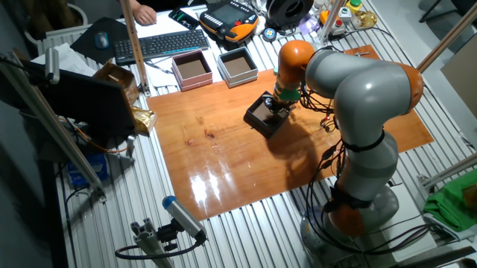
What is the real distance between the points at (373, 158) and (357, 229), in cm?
23.0
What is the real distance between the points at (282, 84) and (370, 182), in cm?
49.3
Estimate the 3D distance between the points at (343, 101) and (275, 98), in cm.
59.1
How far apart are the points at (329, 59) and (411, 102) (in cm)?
24.9
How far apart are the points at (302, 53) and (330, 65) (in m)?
0.177
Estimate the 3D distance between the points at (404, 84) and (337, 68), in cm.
19.2
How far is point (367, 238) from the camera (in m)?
0.973
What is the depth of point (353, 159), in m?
0.883
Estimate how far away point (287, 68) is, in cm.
111.3
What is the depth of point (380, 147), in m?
0.825
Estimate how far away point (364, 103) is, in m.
0.750
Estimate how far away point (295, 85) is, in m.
1.200
